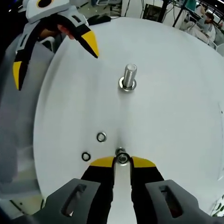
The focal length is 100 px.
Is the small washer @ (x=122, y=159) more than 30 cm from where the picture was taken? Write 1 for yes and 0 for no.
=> 0
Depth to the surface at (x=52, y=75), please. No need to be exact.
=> 23 cm
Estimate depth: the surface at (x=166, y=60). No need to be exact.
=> 23 cm
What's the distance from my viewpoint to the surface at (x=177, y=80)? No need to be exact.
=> 21 cm
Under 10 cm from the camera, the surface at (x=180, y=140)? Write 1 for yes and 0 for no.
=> 0
